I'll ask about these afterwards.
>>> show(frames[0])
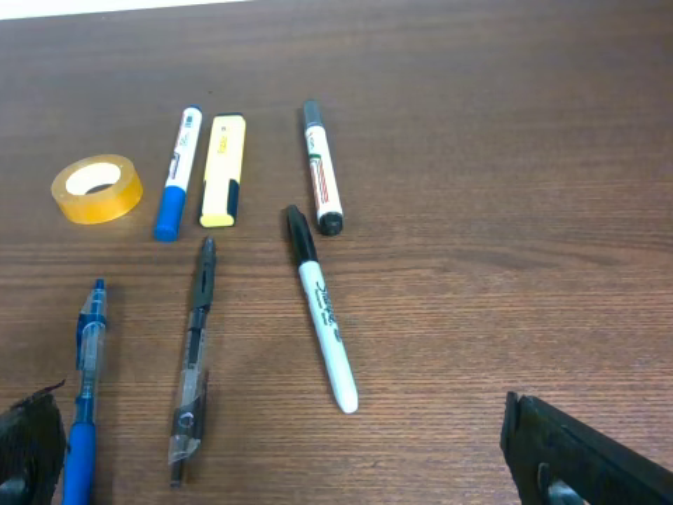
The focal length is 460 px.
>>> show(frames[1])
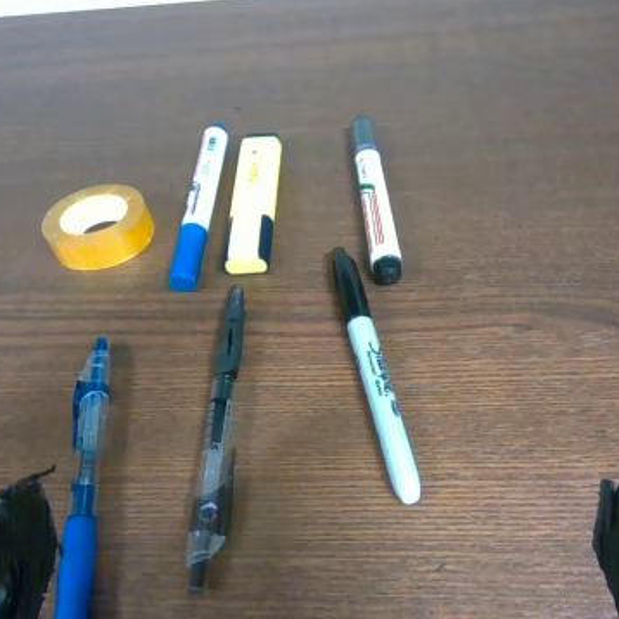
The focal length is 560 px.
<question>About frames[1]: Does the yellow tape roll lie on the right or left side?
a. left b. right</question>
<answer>a. left</answer>
